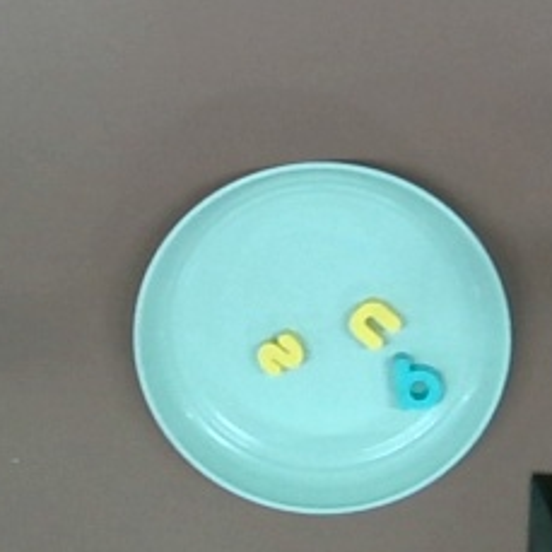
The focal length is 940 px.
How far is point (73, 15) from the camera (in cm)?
48.4
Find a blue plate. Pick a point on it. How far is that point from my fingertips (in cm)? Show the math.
Where the fingertips would meet: at (262, 492), depth ≈ 16.4 cm
Blue plate: at (304, 408), depth ≈ 52.1 cm
Ahead = object depth - fingertip depth = 52.1 - 16.4 = 35.7 cm
Right of the fingertips ≈ 0.0 cm
Down from the fingertips ≈ 8.3 cm
Distance = √(ahead² + right² + down²) = √(35.7² + 0.0² + 8.3²) = 36.7 cm
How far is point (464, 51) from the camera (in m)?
0.481
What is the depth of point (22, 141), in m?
0.499
